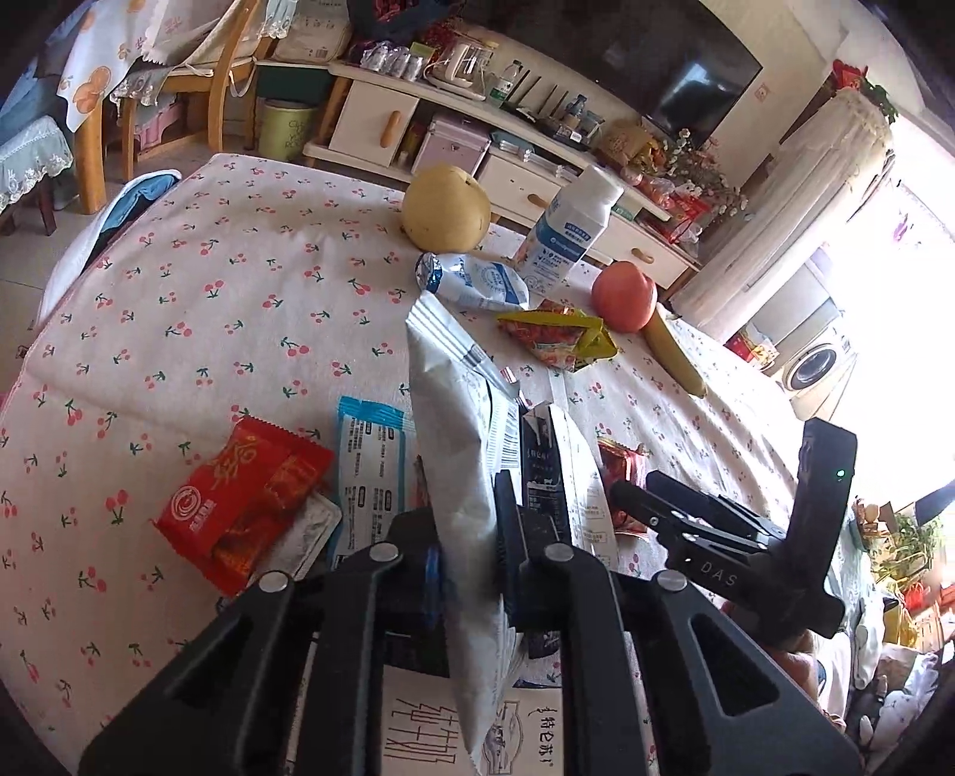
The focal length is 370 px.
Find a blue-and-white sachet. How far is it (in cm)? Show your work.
Location: (369, 472)
Edge pixels: (338, 481), (405, 485)
Apparent size = √((405 - 338)² + (485 - 481)²) = 67 px
Physical size ≈ 3.1 cm
Depth = focal length × physical size / apparent size = 370 × 3.1 / 67 = 17.1 cm
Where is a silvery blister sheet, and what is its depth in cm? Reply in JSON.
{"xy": [305, 532], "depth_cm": 14.1}
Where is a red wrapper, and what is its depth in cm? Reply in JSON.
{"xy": [245, 489], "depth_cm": 12.2}
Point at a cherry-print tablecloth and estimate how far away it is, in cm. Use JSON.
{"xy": [239, 298], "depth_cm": 20.0}
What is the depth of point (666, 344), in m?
0.38
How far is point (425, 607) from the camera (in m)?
0.06
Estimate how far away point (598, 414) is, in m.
0.29
